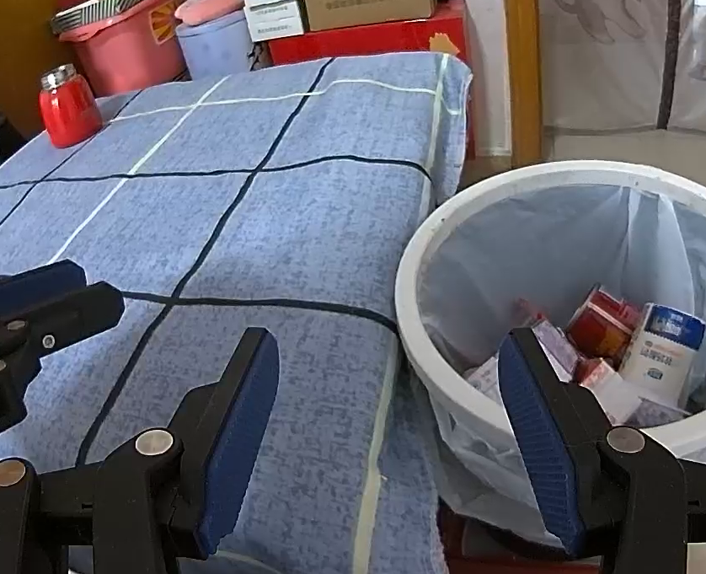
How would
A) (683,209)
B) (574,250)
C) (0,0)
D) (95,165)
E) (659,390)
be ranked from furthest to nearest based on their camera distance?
(0,0)
(95,165)
(574,250)
(683,209)
(659,390)

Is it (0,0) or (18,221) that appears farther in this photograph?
(0,0)

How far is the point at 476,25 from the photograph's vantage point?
984 mm

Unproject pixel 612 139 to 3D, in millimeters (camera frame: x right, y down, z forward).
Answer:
(738, -403, 1301)

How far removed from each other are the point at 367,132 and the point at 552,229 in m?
0.18

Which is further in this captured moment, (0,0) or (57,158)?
(0,0)

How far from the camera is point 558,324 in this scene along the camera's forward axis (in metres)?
0.40

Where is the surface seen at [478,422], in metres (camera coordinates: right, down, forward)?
(0.056, 0.063, 0.226)

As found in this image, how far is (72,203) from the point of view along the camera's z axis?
1.568ft

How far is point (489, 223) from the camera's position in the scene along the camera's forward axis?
0.36m

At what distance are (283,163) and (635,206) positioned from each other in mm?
295

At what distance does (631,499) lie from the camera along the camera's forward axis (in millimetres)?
63

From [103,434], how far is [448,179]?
1.132 feet

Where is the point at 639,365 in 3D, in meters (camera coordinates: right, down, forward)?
(0.178, 0.055, 0.289)

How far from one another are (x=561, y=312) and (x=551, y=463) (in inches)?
13.35

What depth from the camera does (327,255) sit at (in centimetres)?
33.2

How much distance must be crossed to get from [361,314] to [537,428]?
202mm

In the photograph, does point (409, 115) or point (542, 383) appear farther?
point (409, 115)

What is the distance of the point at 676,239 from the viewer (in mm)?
327

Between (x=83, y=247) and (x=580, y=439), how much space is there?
42.4 cm

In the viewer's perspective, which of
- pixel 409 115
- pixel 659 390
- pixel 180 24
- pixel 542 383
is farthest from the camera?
pixel 180 24

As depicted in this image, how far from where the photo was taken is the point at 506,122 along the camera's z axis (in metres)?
1.12

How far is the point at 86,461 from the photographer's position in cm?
24.2
